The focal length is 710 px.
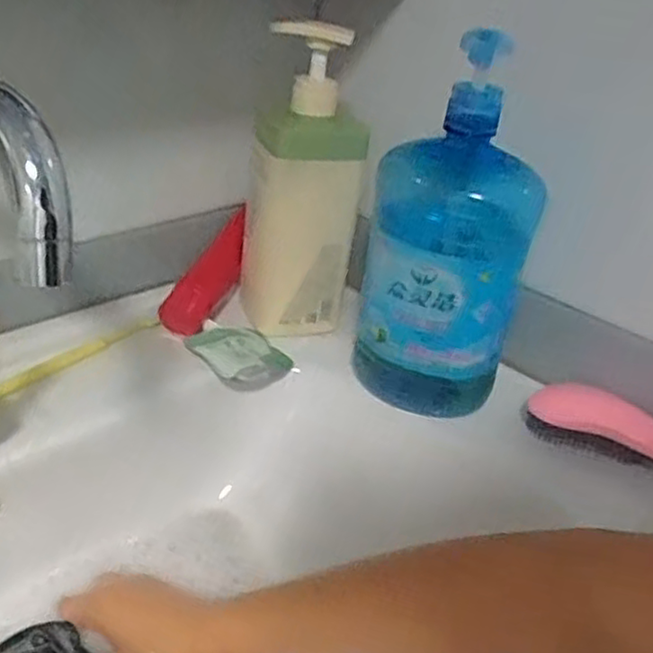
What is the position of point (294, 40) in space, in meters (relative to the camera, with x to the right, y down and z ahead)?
(-0.024, -0.208, 0.531)

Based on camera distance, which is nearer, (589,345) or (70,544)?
(70,544)

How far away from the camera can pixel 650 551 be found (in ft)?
1.065

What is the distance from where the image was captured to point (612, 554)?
13.01 inches

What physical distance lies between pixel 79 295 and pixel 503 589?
0.408 metres

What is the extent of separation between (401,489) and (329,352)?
13.3cm

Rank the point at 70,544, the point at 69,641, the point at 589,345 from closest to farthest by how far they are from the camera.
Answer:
the point at 69,641
the point at 70,544
the point at 589,345

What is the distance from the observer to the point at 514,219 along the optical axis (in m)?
0.471

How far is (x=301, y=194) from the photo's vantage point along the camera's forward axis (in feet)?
1.912

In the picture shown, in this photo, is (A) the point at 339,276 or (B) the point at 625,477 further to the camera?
(A) the point at 339,276

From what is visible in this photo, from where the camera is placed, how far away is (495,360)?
515mm

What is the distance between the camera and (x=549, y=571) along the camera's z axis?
13.21 inches

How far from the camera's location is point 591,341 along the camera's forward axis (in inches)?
21.85

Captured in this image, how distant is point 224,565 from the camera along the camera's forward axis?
52.7 centimetres

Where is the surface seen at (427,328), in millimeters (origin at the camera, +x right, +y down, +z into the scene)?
(71, 2, 506)

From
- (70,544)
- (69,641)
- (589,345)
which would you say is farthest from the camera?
(589,345)

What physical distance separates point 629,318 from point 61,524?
1.436ft

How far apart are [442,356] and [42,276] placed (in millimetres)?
312

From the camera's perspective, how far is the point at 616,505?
1.691 ft

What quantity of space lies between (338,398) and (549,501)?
0.177 metres

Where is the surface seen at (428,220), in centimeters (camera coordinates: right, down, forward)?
(6.7, -6.9, 47.7)

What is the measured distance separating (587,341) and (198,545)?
338 mm

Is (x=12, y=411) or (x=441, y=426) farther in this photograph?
(x=441, y=426)
